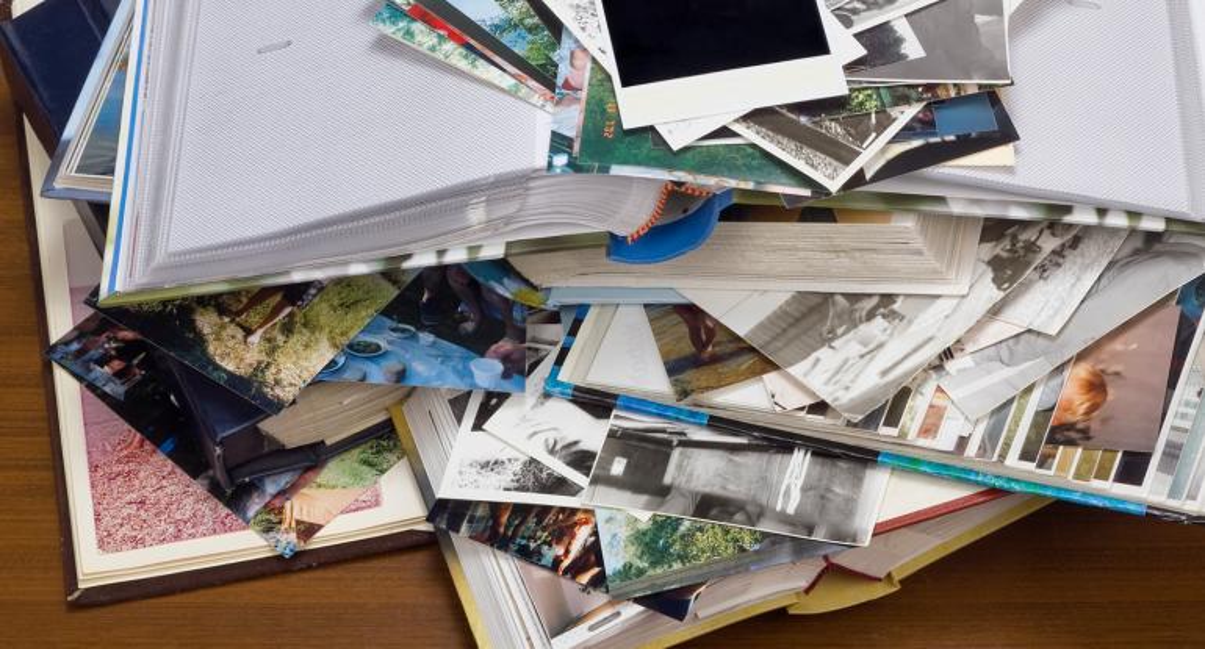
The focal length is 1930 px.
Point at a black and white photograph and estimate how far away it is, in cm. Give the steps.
Position in the image: (891, 324)
Opposite edges: (781, 365), (1075, 230)
Span in the image = sqrt((1075 - 781)^2 + (365 - 230)^2) = 324 px
Physical span: about 13.7 cm
Depth = focal length * physical span / span in the image = 1930 * 13.7 / 324 = 81.6 cm
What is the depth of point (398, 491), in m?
0.891
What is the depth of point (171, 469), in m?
0.884
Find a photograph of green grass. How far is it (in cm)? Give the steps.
Position in the image: (262, 330)
Opposite edges: (105, 315), (399, 290)
Span in the image = sqrt((399 - 105)^2 + (315 - 290)^2) = 295 px
Physical span: about 12.7 cm
Depth = focal length * physical span / span in the image = 1930 * 12.7 / 295 = 83.1 cm
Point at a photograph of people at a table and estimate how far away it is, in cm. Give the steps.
Position in the image: (443, 333)
Opposite edges: (324, 368), (553, 315)
Span in the image = sqrt((553 - 324)^2 + (368 - 315)^2) = 235 px
Physical span: about 10.4 cm
Depth = focal length * physical span / span in the image = 1930 * 10.4 / 235 = 85.4 cm
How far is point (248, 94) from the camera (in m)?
0.797
